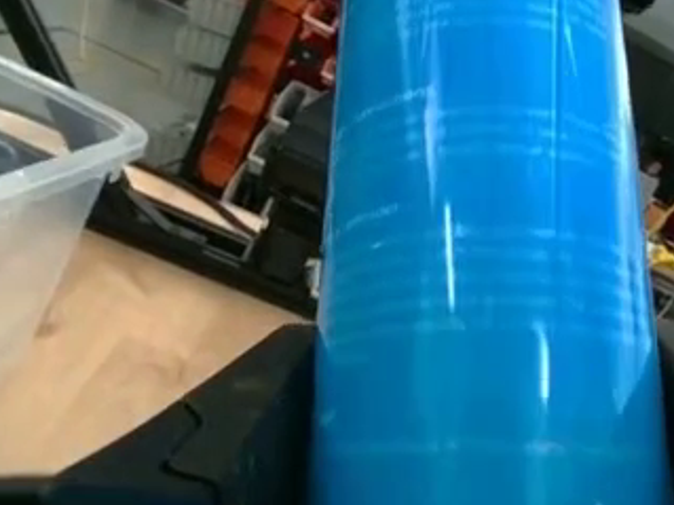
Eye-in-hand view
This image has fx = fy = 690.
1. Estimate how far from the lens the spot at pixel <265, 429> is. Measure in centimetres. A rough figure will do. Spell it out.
seven centimetres
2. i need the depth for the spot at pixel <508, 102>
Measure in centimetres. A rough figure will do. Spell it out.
nine centimetres
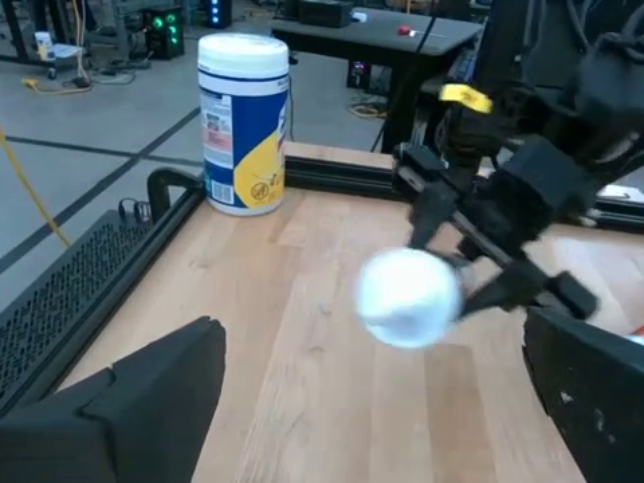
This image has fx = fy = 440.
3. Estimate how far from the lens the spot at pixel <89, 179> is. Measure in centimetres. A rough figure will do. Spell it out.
two hundred forty centimetres
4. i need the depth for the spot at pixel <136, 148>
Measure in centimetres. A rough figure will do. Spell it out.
two hundred seventy-five centimetres
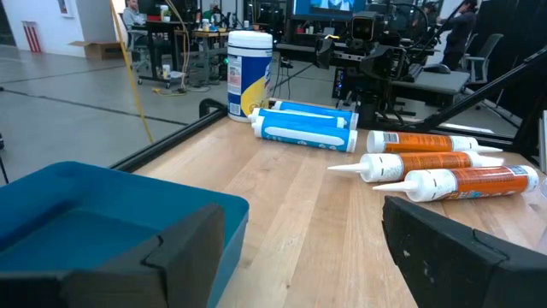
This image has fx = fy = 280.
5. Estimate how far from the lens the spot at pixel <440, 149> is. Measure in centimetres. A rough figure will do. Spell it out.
fifty-six centimetres
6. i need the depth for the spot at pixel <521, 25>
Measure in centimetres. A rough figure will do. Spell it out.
three hundred forty-five centimetres
